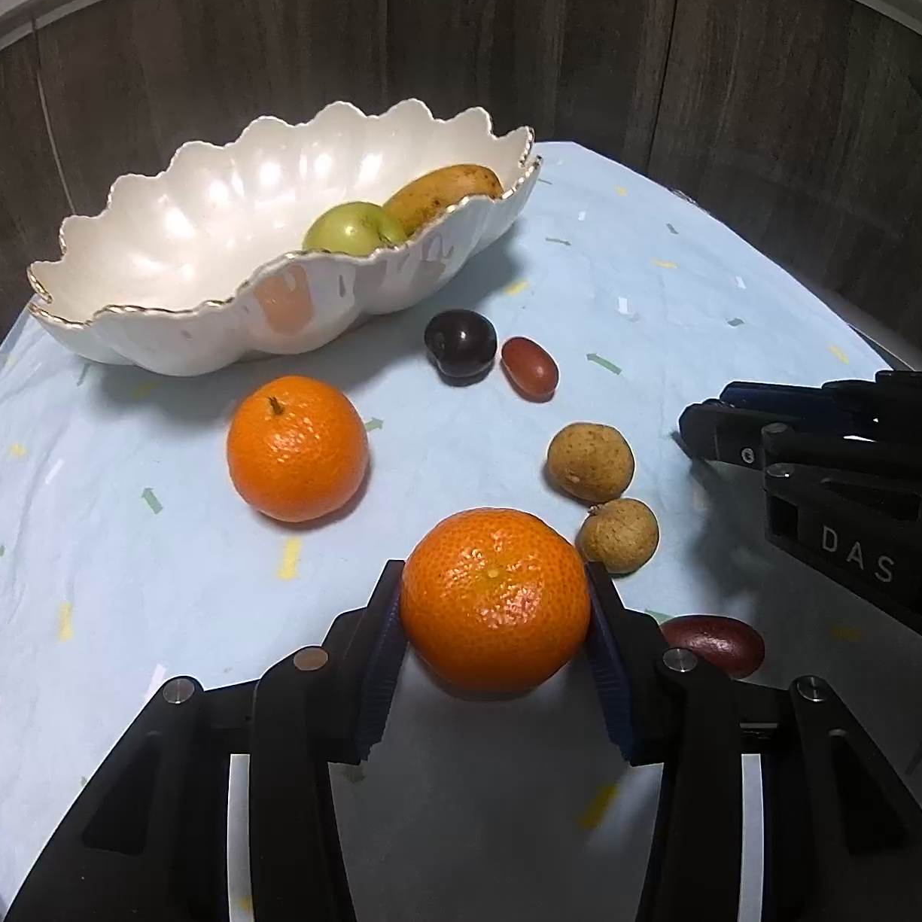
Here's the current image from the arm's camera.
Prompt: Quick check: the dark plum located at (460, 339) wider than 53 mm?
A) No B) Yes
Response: A

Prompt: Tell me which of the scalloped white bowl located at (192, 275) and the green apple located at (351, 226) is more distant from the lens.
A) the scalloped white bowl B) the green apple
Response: A

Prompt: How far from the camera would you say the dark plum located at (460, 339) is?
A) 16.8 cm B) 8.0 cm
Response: A

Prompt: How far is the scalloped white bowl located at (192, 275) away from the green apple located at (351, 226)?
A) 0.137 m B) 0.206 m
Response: A

